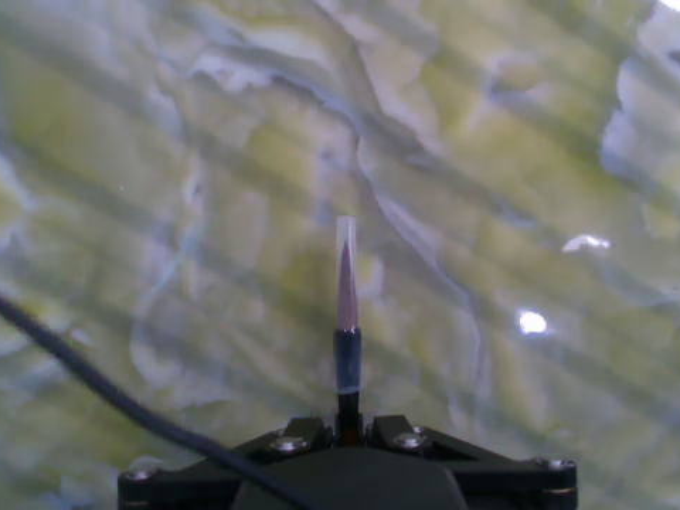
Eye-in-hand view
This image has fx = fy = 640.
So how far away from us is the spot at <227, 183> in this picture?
25.9 centimeters
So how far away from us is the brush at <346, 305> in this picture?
26.5 centimeters
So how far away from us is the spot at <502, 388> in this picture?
27.8 centimeters
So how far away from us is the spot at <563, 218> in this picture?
26.9 centimeters
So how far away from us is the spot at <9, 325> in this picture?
26.3 centimeters
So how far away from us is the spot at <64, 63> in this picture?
25.0 centimeters
